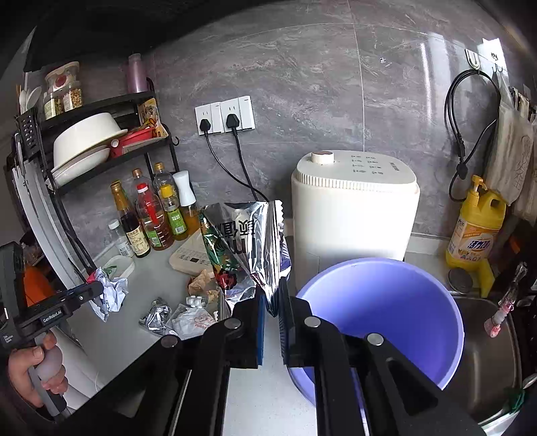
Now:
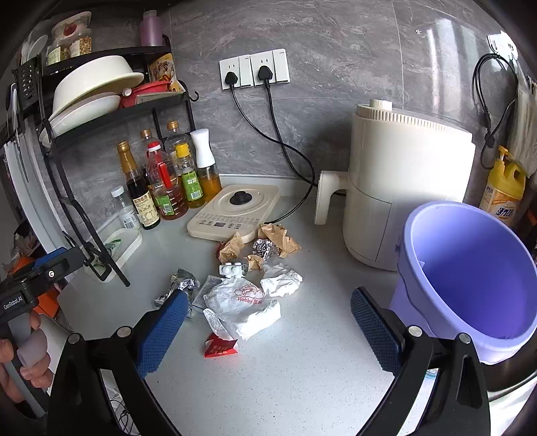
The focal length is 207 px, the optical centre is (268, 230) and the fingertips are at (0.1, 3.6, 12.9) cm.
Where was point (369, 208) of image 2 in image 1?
[303, 259]
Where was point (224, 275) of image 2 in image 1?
[189, 305]
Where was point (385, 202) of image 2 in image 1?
[315, 256]
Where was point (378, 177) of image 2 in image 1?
[307, 235]
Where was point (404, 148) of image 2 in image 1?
[328, 210]
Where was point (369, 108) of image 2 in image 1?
[300, 168]
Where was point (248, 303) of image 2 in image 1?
[203, 329]
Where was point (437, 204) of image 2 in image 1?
[355, 262]
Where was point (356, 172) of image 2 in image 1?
[294, 226]
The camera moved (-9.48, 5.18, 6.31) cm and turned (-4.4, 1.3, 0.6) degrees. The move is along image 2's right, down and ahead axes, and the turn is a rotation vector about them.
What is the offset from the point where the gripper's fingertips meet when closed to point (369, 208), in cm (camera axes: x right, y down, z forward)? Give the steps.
Same point in image 1: (303, 259)
Lens distortion: too large to triangulate
Estimated depth ≈ 26.8 cm
Right of the camera ≈ 14.4 cm
Down from the camera ≈ -3.0 cm
From the fingertips = (right, down, depth) - fingertips = (14.4, -3.0, 26.8) - (0.1, 3.6, 12.9) = (14.3, -6.6, 13.9) cm
Between the fingers? no
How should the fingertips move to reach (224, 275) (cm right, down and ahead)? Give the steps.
Same point in image 1: (189, 305)
Lens distortion: too large to triangulate
Estimated depth ≈ 31.7 cm
Right of the camera ≈ -7.0 cm
Down from the camera ≈ 7.2 cm
From the fingertips = (right, down, depth) - fingertips = (-7.0, 7.2, 31.7) - (0.1, 3.6, 12.9) = (-7.1, 3.6, 18.8) cm
Between the fingers? no
